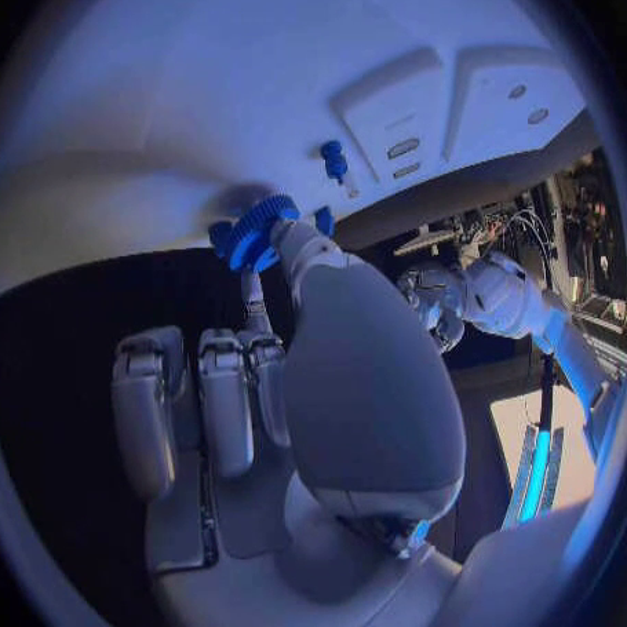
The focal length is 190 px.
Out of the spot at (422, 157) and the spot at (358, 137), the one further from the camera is the spot at (422, 157).
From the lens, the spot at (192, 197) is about 9.2 cm away.
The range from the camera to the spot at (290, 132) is 7.6 cm.
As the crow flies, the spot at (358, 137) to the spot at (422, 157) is 7.3 cm.
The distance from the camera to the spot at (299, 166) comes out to 10.7 cm.
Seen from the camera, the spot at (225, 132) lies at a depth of 6.1 cm.
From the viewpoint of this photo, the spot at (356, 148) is 10.2 cm away.
